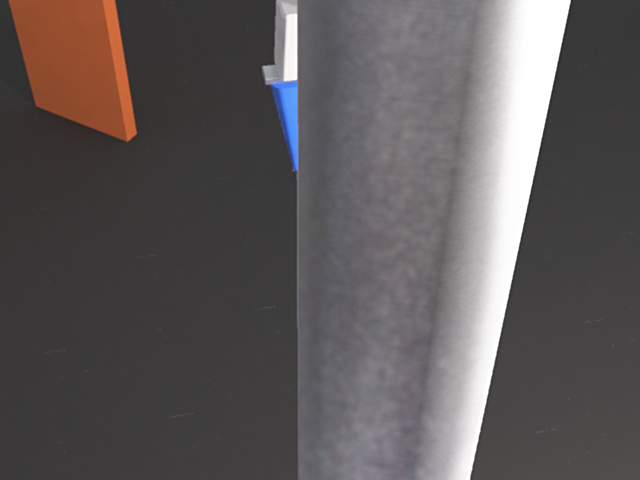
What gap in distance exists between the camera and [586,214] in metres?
2.015

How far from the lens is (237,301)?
71.06 inches

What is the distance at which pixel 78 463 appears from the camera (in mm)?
1530

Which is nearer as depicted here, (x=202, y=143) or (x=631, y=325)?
(x=631, y=325)

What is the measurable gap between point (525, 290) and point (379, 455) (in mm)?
1594

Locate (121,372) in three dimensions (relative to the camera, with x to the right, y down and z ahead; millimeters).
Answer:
(-382, 255, 1671)

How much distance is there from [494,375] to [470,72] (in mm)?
1536

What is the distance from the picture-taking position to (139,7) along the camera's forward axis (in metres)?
2.636

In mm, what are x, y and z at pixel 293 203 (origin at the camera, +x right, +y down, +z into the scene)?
(-62, -85, 2023)

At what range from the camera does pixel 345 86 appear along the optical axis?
0.219 metres

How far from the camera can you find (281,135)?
86.75 inches

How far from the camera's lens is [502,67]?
209 mm

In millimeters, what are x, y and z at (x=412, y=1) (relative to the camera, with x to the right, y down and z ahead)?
(21, -54, 196)

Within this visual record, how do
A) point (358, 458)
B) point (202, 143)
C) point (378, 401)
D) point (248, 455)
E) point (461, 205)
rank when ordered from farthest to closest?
point (202, 143)
point (248, 455)
point (358, 458)
point (378, 401)
point (461, 205)

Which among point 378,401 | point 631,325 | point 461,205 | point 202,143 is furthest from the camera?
point 202,143

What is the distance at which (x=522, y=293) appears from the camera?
6.023 ft

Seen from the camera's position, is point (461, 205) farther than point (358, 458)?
No

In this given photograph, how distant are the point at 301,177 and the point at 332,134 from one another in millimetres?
29

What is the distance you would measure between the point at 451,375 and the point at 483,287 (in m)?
0.036

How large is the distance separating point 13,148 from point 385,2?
2.103 m

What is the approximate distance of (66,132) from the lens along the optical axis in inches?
86.45
